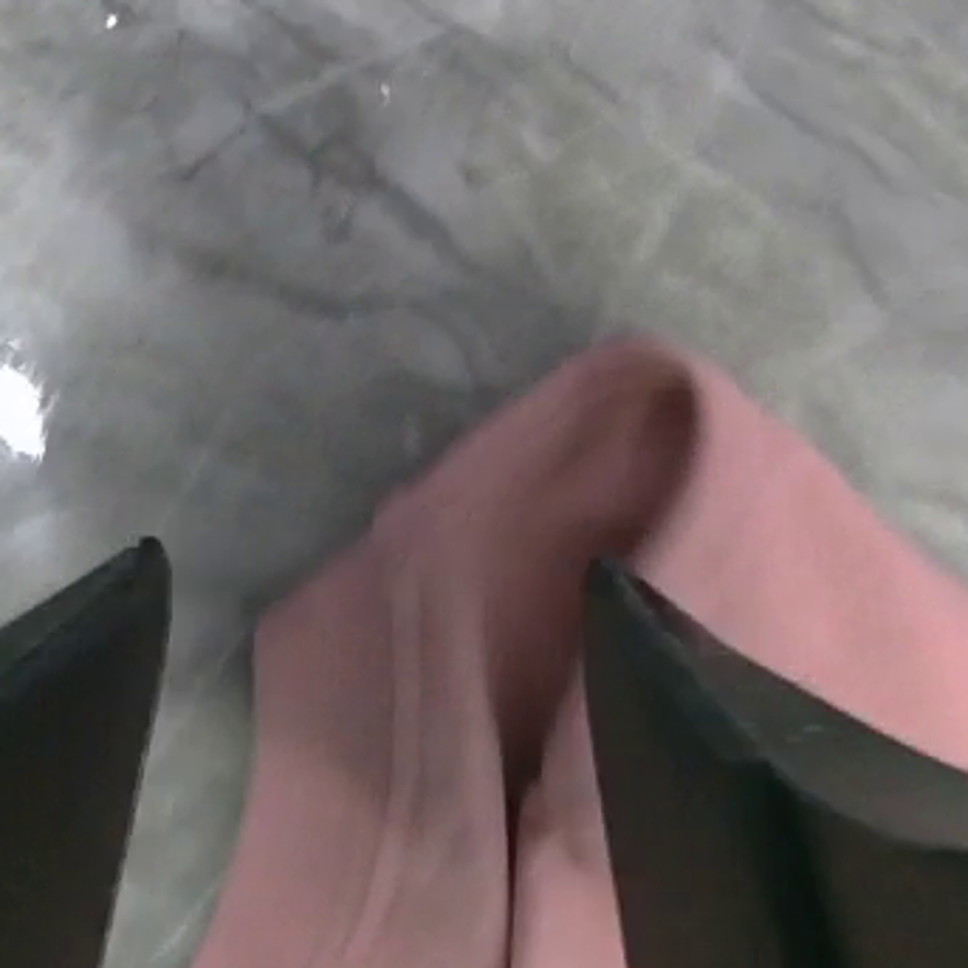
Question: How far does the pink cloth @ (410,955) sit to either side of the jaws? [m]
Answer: Right 0.005 meters.

